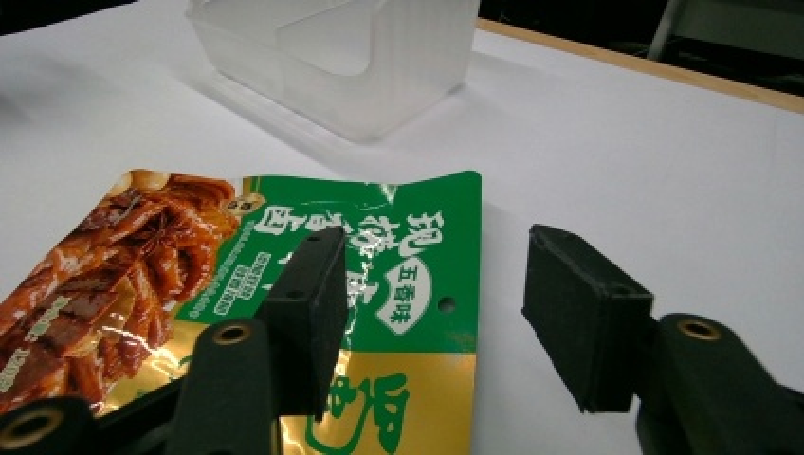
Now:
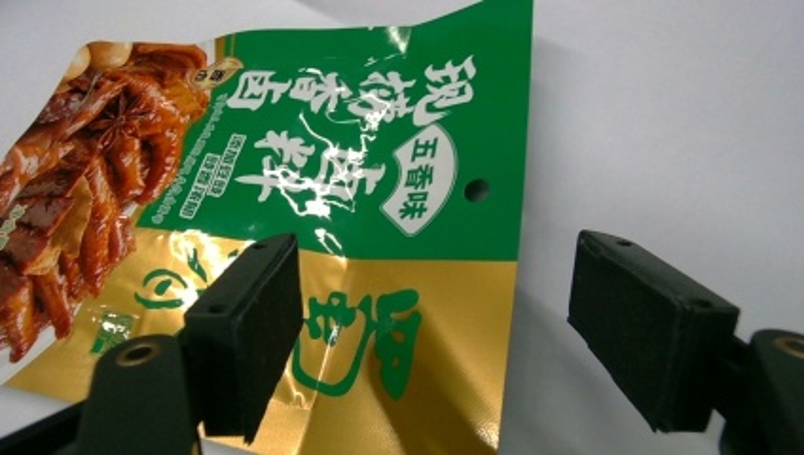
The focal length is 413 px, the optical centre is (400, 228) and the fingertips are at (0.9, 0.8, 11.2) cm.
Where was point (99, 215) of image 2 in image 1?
[141, 308]
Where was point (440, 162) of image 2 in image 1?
[420, 283]
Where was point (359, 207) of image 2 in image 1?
[359, 313]
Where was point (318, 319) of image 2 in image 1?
[327, 397]
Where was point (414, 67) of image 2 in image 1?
[399, 214]
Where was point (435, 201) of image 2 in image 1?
[416, 311]
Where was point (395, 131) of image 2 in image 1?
[385, 259]
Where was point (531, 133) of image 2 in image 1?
[481, 267]
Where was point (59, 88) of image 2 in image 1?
[101, 202]
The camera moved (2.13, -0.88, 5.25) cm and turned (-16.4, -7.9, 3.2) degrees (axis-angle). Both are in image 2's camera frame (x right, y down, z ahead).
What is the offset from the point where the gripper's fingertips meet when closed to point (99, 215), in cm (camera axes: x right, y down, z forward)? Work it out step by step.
In image 1: (141, 308)
Lens distortion: small
With the camera's turn undone = (141, 308) rotated by (16.4, 7.9, -3.2) degrees = (219, 199)
Shift in x = 219 - 99 = 120 px
Pixels from centre = 219 - 400 = -181 px
Depth = (focal length * move right - pixels from centre * move ahead) / shift = (413 * 2.13 - (-181) * 5.25) / 120 = (879.69 - (-950.25)) / 120 = 1829.94 / 120 = 15.2 cm
Right of the camera = (x - centre x) * depth / focal length = (99 - 400) * 15.2 / 413 = -11.1 cm
Down from the camera = (y - centre y) * depth / focal length = (215 - 228) * 15.2 / 413 = -0.5 cm
From the fingertips = (right, down, depth) - fingertips = (-11.1, -0.5, 15.2) - (0.9, 0.8, 11.2) = (-12.0, -1.3, 4.0) cm
Between the fingers? no
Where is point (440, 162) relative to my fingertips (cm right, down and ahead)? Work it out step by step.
In image 1: (420, 283)
Lens distortion: small
With the camera's turn undone = (420, 283) rotated by (16.4, 7.9, -3.2) degrees = (478, 161)
Shift in x = 478 - 440 = 38 px
Pixels from centre = 478 - 400 = 78 px
Depth = (focal length * move right - pixels from centre * move ahead) / shift = (413 * 2.13 - 78 * 5.25) / 38 = (879.69 - 409.5) / 38 = 470.19 / 38 = 12.4 cm
Right of the camera = (x - centre x) * depth / focal length = (440 - 400) * 12.4 / 413 = 1.2 cm
Down from the camera = (y - centre y) * depth / focal length = (162 - 228) * 12.4 / 413 = -2.0 cm
From the fingertips = (right, down, depth) - fingertips = (1.2, -2.0, 12.4) - (0.9, 0.8, 11.2) = (0.3, -2.8, 1.2) cm
Between the fingers? no
